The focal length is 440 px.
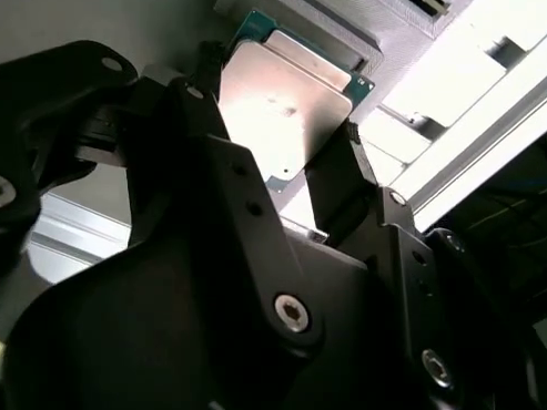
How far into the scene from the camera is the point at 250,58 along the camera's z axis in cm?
13.1

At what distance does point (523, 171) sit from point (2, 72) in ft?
4.449

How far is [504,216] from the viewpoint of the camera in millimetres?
1342

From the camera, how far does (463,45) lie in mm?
168

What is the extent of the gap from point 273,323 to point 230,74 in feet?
0.299

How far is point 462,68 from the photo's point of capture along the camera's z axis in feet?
0.572

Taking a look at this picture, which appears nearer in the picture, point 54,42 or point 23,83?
point 23,83

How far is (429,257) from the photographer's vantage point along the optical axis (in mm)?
111

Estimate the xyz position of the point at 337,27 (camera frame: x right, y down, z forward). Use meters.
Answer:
(0.021, -0.059, 0.144)

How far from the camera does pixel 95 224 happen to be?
8.77 inches

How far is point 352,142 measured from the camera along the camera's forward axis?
149mm

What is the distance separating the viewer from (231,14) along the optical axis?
138mm

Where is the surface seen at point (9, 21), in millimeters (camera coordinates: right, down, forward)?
(-93, -65, 146)

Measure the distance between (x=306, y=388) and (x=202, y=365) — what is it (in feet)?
0.057

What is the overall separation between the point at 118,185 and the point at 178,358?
15.2 centimetres

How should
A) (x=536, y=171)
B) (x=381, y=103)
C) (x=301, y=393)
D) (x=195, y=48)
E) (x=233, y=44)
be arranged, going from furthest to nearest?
(x=536, y=171), (x=381, y=103), (x=195, y=48), (x=233, y=44), (x=301, y=393)

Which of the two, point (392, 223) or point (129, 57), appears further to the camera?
point (129, 57)
